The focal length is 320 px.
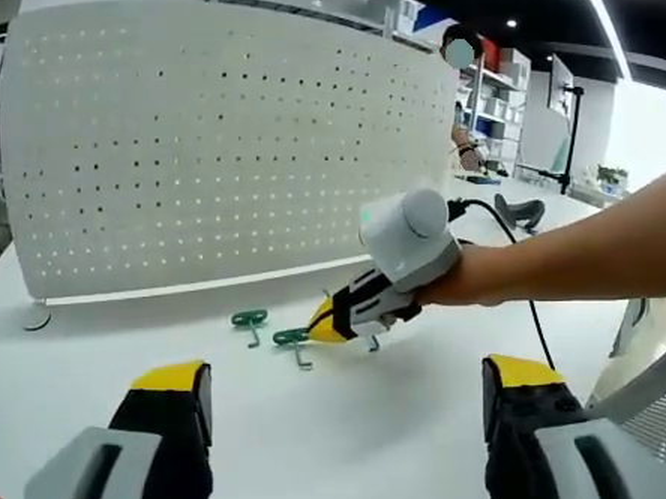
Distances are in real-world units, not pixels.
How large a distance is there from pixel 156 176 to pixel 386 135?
13.48 inches

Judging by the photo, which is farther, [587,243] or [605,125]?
[605,125]

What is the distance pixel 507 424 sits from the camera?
0.219ft

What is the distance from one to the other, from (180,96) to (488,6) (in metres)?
4.387

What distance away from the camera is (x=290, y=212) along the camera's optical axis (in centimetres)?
44.4

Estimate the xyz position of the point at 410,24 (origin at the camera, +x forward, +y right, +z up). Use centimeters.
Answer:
(244.4, 74.5, 216.1)

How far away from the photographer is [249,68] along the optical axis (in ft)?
1.070

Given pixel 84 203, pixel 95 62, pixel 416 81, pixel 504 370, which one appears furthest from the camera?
pixel 416 81

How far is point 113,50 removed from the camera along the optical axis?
0.762 ft

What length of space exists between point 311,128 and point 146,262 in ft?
0.936

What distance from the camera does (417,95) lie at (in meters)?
0.471

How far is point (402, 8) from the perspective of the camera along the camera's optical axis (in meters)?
2.289

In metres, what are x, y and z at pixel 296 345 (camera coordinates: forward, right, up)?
(0.344, -0.041, -0.108)

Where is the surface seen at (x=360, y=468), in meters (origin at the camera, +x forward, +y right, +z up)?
(0.213, 0.021, -0.179)

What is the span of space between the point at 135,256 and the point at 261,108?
249 mm

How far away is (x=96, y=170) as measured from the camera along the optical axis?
283 millimetres

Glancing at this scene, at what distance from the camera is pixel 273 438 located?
0.233m

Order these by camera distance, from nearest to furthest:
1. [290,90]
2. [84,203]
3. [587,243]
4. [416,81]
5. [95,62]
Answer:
[587,243] < [95,62] < [84,203] < [290,90] < [416,81]

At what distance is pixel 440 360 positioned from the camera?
33.9 centimetres

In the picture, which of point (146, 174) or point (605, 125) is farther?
point (605, 125)

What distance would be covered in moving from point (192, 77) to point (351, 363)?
1.199 feet

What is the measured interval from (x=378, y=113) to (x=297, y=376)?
38.1 centimetres

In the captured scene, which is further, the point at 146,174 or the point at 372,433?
the point at 146,174
